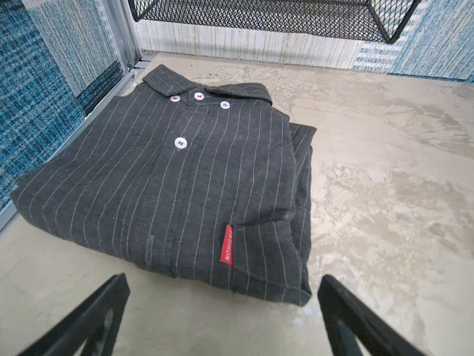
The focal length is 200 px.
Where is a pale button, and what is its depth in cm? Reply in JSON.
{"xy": [180, 142], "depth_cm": 18.3}
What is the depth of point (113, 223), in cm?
14.1
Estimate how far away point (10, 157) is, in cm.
24.5
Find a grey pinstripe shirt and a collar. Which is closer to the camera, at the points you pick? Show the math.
Grey pinstripe shirt: pixel (145, 200), depth ~ 14.8 cm
Collar: pixel (166, 82), depth ~ 24.8 cm
Comparison: 14.8 < 24.8
Answer: grey pinstripe shirt
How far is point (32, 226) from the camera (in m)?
0.18
